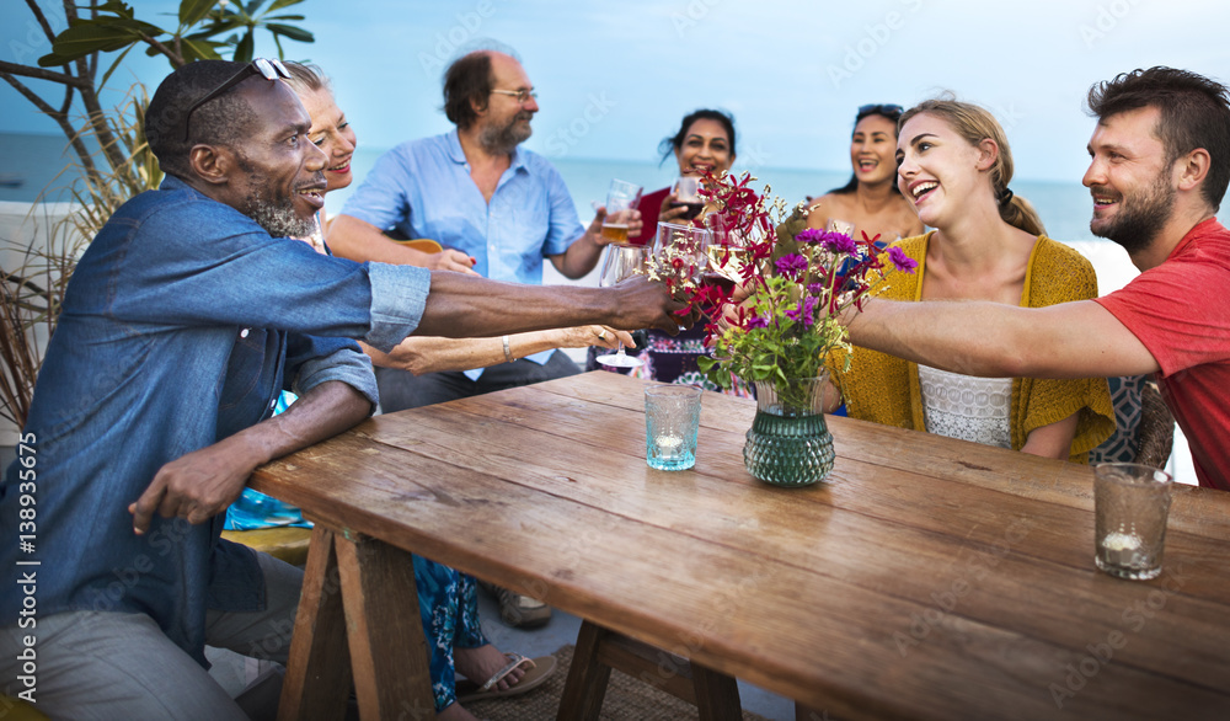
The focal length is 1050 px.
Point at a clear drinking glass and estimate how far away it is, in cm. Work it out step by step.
Location: (611, 276)
Edge pixels: (618, 367), (622, 245)
Apparent size = sqrt((622 - 618)^2 + (367 - 245)^2) = 122 px
Actual size ≈ 18.9 cm
Depth = focal length * actual size / apparent size = 1050 * 18.9 / 122 = 162.7 cm
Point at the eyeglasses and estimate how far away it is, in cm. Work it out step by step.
Location: (240, 76)
Edge pixels: (183, 116), (281, 60)
Apparent size = sqrt((281 - 183)^2 + (116 - 60)^2) = 113 px
Actual size ≈ 14.8 cm
Depth = focal length * actual size / apparent size = 1050 * 14.8 / 113 = 137.5 cm
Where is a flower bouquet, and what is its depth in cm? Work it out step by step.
Location: (777, 316)
Edge pixels: (748, 174), (802, 484)
Apparent size = sqrt((802 - 748)^2 + (484 - 174)^2) = 315 px
Actual size ≈ 37.3 cm
Depth = focal length * actual size / apparent size = 1050 * 37.3 / 315 = 124.3 cm
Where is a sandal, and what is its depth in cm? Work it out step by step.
Location: (520, 687)
Edge pixels: (456, 697), (555, 662)
Apparent size = sqrt((555 - 456)^2 + (697 - 662)^2) = 105 px
Actual size ≈ 18.3 cm
Depth = focal length * actual size / apparent size = 1050 * 18.3 / 105 = 183.0 cm
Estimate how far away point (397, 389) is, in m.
2.452
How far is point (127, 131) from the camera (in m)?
2.702
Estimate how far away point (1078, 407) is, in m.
1.671
